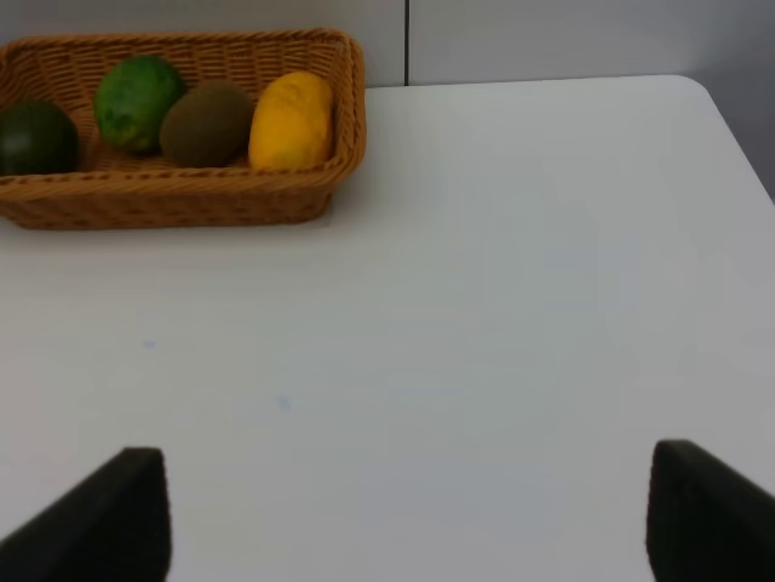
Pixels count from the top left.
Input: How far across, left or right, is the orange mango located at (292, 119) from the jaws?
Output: About 7.0 cm to the left.
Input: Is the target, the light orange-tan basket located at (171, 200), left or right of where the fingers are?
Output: Hmm, left.
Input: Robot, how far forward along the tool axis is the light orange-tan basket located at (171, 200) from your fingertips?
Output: About 38.7 cm, forward only.
